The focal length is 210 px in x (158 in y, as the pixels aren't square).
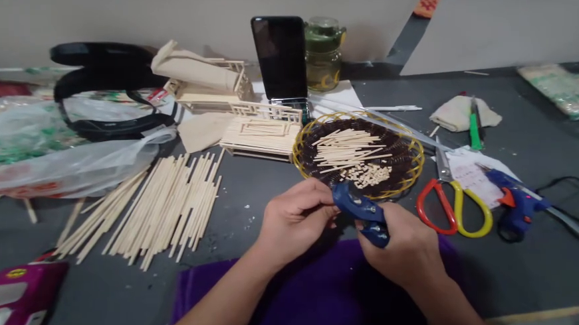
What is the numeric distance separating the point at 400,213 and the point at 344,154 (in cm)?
16.1

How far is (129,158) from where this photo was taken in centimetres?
36.6

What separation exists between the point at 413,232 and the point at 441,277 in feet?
0.22

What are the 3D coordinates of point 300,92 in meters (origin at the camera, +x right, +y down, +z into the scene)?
(0.022, -0.175, 0.380)

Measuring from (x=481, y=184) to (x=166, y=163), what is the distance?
1.837 ft

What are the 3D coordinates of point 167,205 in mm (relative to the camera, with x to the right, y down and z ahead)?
(-187, 87, 366)

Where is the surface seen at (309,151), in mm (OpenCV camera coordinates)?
(36, -27, 367)

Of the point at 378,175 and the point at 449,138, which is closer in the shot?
the point at 378,175

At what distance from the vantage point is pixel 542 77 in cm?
41.2

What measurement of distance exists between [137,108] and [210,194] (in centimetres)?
28.9

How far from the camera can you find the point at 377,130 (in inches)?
14.86

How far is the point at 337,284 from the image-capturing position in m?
0.28

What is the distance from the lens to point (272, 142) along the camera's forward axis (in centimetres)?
35.4

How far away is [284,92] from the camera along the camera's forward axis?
37.8cm

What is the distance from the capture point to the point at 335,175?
354mm

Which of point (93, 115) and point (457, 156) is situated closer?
point (457, 156)

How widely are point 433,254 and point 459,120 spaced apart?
0.35 m

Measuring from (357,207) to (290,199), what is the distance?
7.0 centimetres

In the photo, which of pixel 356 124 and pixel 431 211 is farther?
pixel 356 124

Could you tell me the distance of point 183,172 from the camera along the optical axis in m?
0.39

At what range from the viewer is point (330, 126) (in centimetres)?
37.8

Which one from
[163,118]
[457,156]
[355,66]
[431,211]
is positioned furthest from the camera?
[355,66]

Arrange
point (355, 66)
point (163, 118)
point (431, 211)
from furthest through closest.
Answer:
point (355, 66) > point (163, 118) > point (431, 211)
